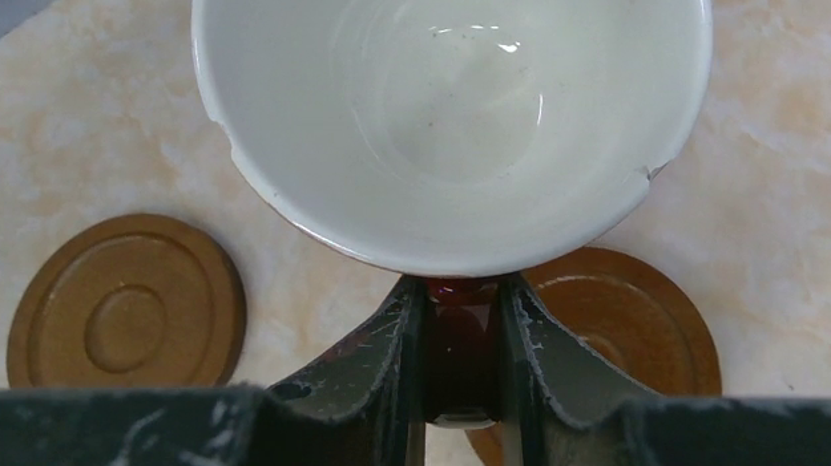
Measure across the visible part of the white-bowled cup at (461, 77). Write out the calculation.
Actual span ≈ 10.7 cm
Edges: (197, 77), (708, 77)
Span in the image = 708 − 197 = 511 px
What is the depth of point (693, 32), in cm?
12.3
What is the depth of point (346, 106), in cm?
15.3
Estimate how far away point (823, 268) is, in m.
0.25
